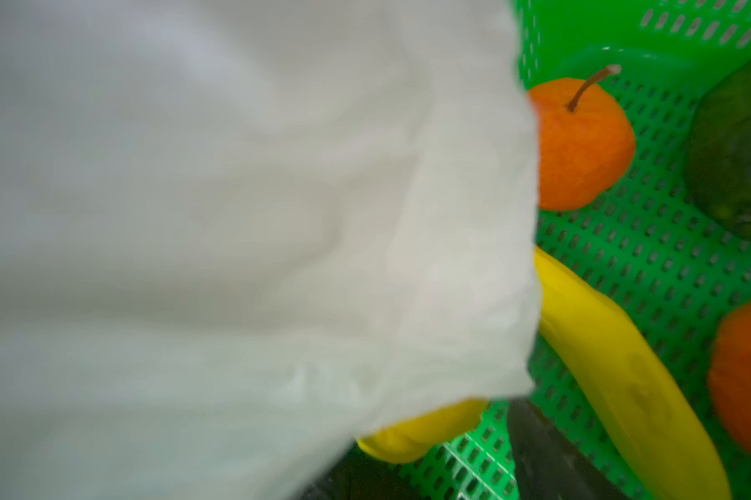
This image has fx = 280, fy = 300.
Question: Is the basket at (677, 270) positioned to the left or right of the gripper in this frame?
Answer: right

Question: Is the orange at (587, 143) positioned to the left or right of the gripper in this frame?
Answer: right

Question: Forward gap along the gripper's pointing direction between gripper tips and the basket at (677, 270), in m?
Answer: 0.053

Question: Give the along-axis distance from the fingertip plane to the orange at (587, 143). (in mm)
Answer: 63

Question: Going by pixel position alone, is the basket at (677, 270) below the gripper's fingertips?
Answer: no

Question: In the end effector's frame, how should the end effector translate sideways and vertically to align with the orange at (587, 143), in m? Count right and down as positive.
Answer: [0.084, -0.071]

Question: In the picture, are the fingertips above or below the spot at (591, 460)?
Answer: above

